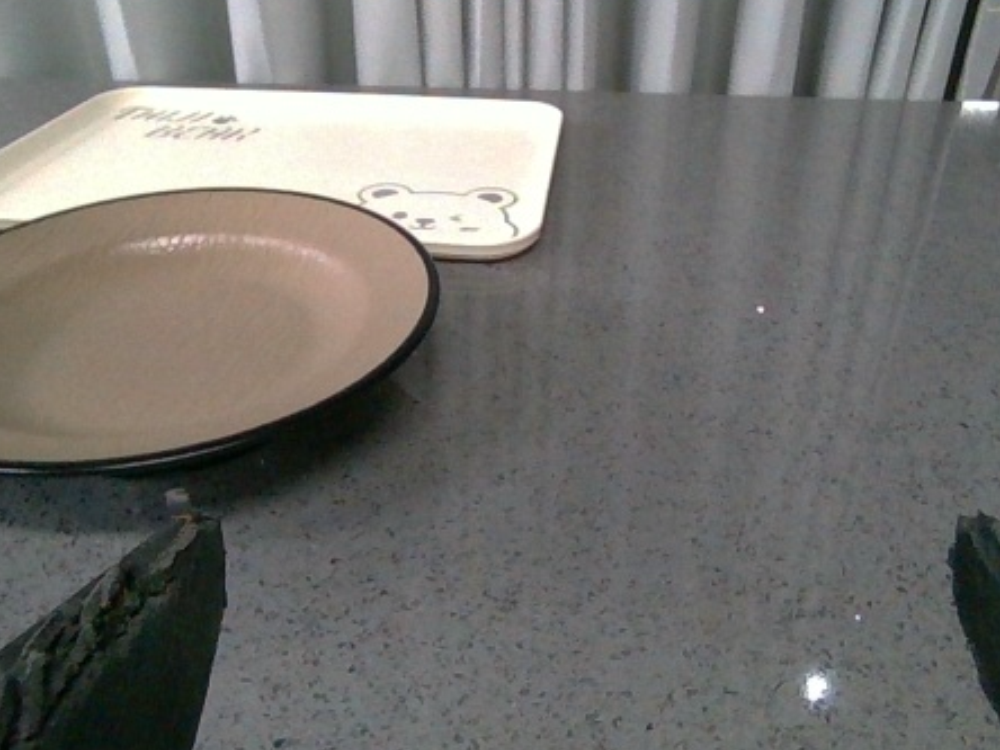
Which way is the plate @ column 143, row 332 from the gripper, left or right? left
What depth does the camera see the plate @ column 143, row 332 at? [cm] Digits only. 38.7
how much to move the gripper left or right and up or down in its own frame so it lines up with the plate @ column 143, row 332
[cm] 16.2 to the left, 12.2 down
